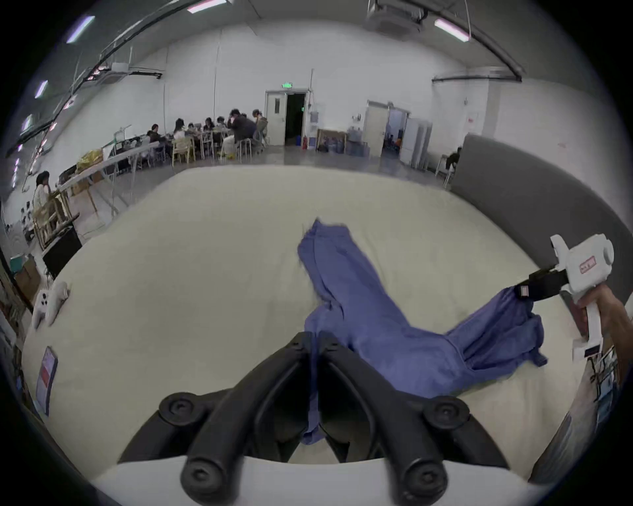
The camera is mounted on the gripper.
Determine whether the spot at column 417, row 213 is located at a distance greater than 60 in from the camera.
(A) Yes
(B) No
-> (B)
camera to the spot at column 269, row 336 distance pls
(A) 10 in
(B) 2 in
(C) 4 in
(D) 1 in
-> (A)
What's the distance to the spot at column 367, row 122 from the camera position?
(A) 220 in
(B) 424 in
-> (A)
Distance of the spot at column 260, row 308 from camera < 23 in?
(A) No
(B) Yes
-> (B)
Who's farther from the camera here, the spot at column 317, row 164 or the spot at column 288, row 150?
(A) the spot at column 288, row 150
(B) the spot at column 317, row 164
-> (A)
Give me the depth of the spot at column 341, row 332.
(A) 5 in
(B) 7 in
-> (B)
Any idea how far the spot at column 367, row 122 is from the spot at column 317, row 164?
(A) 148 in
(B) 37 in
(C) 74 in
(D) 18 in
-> (A)
